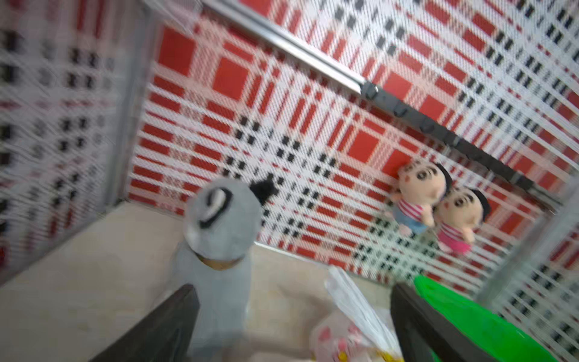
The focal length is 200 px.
**With respect to the grey plush toy, does a leftward slide of the gripper in the camera image move it away from it or toward it?
[1] toward it
[2] away from it**
[1] toward it

**If this photo were flipped horizontally, would the grey plush toy appear on the right or left side of the gripper?
[1] right
[2] left**
[1] right

